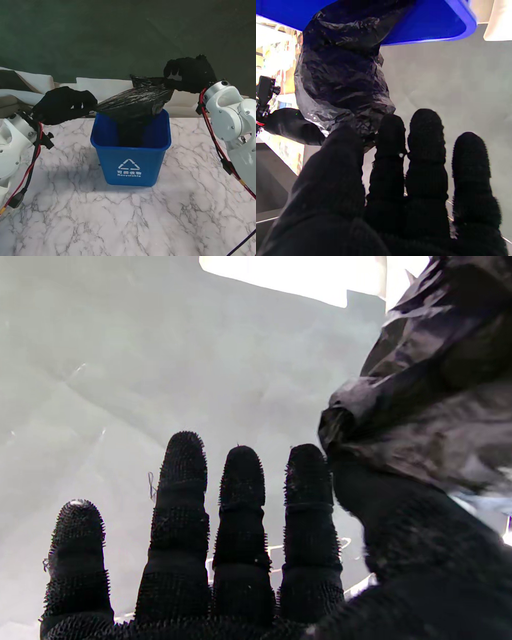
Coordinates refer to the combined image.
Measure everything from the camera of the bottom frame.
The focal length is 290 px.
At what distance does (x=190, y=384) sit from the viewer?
422mm

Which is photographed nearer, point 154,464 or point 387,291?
point 154,464

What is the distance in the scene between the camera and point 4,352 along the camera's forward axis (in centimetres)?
29.3

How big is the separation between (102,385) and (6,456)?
0.131 meters

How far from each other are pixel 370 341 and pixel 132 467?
517mm

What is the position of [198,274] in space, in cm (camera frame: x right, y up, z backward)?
(-8.4, 25.2, -41.9)

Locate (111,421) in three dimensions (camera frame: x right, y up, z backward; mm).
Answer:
(-186, 33, -361)

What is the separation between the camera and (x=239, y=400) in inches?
18.52

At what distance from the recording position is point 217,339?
1.457ft

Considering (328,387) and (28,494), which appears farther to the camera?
(328,387)

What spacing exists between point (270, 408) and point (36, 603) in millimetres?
423

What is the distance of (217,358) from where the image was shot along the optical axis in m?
0.445

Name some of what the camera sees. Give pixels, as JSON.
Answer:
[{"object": "bag", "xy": [456, 394]}]

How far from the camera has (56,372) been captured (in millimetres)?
321

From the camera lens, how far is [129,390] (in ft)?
1.220

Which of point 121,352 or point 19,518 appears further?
point 121,352

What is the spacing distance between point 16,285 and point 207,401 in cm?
26.0

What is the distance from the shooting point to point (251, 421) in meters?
0.482
